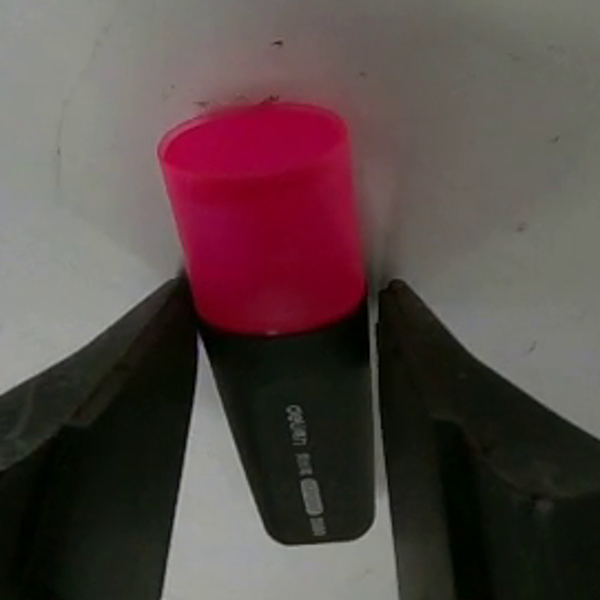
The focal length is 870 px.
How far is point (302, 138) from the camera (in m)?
0.12
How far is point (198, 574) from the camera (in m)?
0.21
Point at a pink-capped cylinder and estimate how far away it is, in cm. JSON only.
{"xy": [262, 191], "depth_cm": 11.7}
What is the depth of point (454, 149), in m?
0.13
